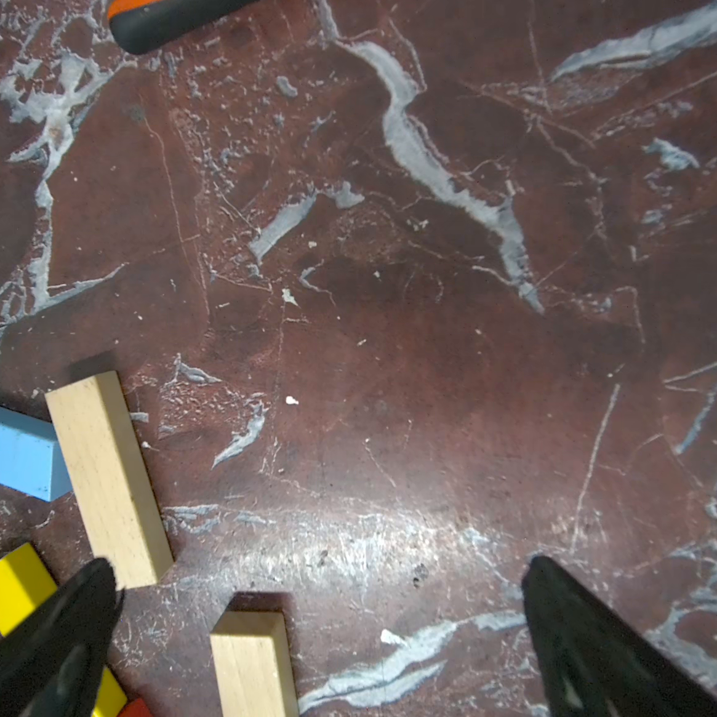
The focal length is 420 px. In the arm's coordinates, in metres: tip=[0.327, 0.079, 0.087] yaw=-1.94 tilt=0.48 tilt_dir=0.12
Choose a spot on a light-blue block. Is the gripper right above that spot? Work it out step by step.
Light-blue block: at (4, 444)
Where the gripper would land: (365, 465)
Error right in the picture ~ -0.168 m
Error up in the picture ~ 0.000 m
Picture right, in the arm's axes = (cos(yaw), sin(yaw)) = (cos(-1.94), sin(-1.94)) = (-0.361, -0.933)
Picture up, in the arm's axes = (-sin(yaw), cos(yaw)) = (0.933, -0.361)
Move = error right * picture right + error up * picture up = -0.168 * (-0.361, -0.933) + 0.000 * (0.933, -0.361) = (0.061, 0.157) m
New position = tip + move = (0.327, 0.079) + (0.061, 0.157) = (0.388, 0.236) m
Distance to move = sqrt(0.061**2 + 0.157**2) = 0.168 m
Lined up (within 0.02 m)? 0.168 >= 0.02, so no
